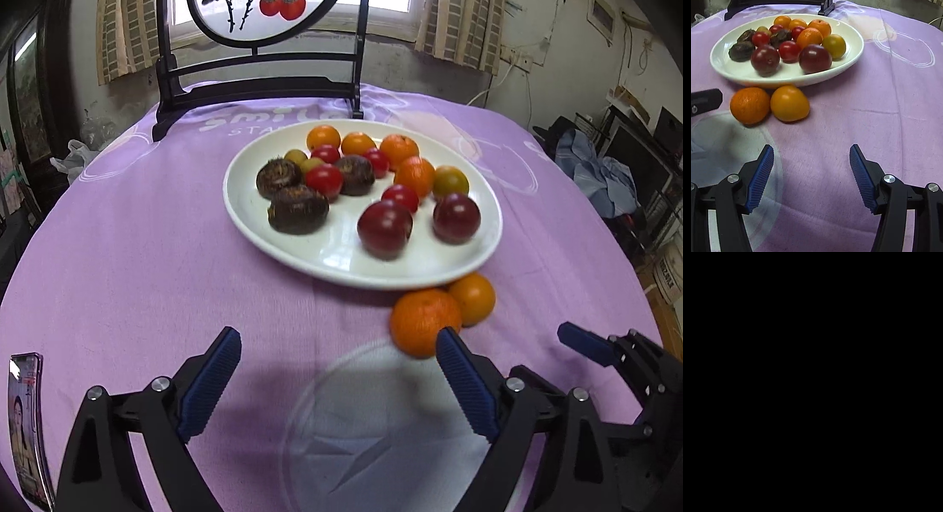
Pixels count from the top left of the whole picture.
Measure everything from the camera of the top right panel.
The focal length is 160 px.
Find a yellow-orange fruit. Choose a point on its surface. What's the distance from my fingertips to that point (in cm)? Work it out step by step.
Where the fingertips would meet: at (813, 151), depth ≈ 12.9 cm
Yellow-orange fruit: at (789, 103), depth ≈ 15.6 cm
Ahead = object depth - fingertip depth = 15.6 - 12.9 = 2.7 cm
Right of the fingertips ≈ -2.3 cm
Down from the fingertips ≈ -4.1 cm
Distance = √(ahead² + right² + down²) = √(2.7² + (-2.3)² + (-4.1)²) = 5.4 cm
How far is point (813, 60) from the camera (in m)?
0.189
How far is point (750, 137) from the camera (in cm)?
15.8
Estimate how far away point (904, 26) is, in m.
0.361
